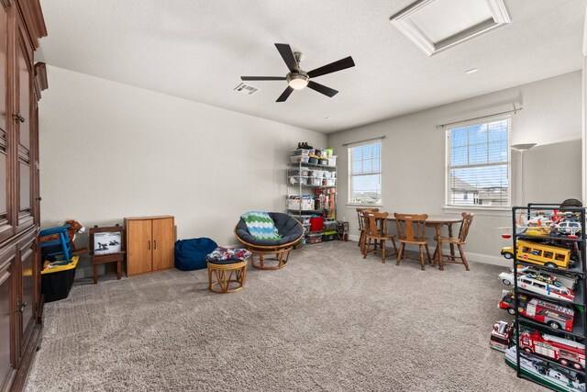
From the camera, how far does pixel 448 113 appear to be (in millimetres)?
4551

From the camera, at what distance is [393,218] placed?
14.0 feet

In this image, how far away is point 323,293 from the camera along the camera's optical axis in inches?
112

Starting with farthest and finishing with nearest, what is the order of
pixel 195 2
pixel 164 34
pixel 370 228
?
pixel 370 228
pixel 164 34
pixel 195 2

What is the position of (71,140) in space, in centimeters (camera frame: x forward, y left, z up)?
(338, 295, 73)

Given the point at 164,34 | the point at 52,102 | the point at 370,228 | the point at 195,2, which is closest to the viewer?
the point at 195,2

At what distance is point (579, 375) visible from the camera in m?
1.40

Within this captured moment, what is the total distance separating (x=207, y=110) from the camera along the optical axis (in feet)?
15.2

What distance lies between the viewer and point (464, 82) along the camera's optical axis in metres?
3.66

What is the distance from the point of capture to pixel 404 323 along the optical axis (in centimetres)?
217

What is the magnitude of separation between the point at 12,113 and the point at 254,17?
76.4 inches

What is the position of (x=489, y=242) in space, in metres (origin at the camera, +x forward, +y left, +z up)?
(4.08, -3.15, -0.75)

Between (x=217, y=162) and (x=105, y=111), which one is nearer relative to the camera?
(x=105, y=111)

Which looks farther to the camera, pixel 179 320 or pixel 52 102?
pixel 52 102

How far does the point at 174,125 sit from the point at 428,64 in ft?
12.7

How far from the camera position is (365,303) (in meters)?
2.57

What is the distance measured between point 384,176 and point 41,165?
5.68 metres

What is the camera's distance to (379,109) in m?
4.82

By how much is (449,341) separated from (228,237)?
3896mm

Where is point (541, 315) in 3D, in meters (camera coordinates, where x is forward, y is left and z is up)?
(1.50, -1.47, -0.71)

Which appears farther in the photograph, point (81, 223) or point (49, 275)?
point (81, 223)

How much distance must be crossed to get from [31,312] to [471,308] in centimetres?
362

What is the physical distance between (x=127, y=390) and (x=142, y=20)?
295 cm
